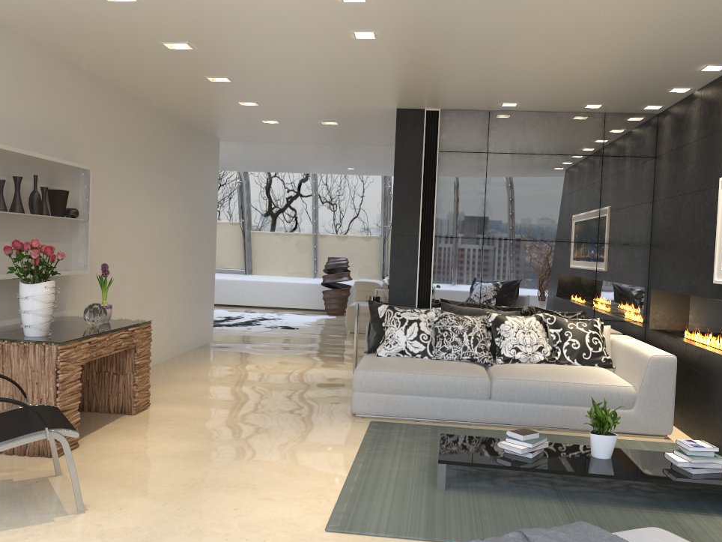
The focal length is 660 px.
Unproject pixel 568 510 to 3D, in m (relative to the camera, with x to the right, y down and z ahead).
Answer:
(1.17, 1.35, 3.74)

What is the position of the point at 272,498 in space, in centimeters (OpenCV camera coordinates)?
(-50, 129, 375)

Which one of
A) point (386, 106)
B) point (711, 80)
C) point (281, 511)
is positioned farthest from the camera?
point (386, 106)

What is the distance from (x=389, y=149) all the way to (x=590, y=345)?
4.71 m

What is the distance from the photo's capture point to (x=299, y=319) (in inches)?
507

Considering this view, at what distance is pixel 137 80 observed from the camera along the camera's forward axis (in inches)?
243

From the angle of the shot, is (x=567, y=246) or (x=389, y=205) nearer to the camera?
(x=567, y=246)

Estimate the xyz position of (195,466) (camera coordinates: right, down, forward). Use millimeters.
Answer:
(-1054, 1247, 4231)

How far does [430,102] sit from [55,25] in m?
3.40

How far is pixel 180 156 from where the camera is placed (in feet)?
26.6

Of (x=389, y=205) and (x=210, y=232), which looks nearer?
(x=210, y=232)

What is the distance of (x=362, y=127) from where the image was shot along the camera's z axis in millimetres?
8033

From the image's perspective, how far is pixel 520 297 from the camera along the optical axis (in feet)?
22.4

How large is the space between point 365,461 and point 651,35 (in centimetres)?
338

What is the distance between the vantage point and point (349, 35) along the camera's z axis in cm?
461

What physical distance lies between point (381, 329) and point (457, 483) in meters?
2.43

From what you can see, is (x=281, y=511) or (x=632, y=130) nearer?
(x=281, y=511)

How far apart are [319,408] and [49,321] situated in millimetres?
2426

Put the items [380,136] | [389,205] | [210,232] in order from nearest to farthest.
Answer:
[380,136] < [210,232] < [389,205]

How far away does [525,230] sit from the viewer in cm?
679

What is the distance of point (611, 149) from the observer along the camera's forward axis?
6681 millimetres

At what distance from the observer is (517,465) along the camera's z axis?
3919mm

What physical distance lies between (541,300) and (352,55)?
3220 mm
